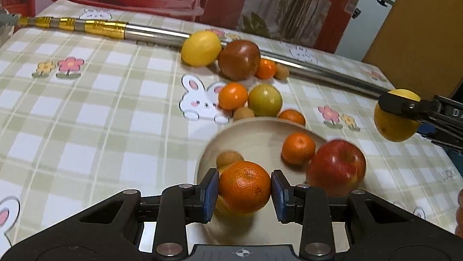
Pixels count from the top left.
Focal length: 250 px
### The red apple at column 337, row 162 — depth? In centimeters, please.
22.3

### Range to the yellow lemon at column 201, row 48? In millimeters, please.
347

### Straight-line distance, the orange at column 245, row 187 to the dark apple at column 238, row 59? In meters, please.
0.248

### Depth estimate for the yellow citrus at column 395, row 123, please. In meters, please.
0.220

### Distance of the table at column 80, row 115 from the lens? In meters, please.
0.236

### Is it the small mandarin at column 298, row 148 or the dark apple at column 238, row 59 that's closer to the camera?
small mandarin

